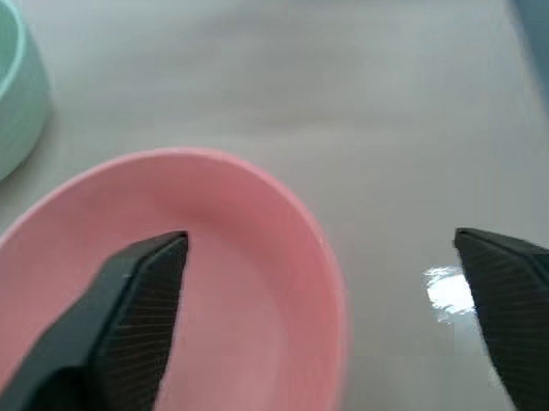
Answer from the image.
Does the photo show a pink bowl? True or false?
true
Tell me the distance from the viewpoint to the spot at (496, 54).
approx. 22.5 cm
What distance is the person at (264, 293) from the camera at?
person not found
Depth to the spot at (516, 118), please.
approx. 20.7 cm
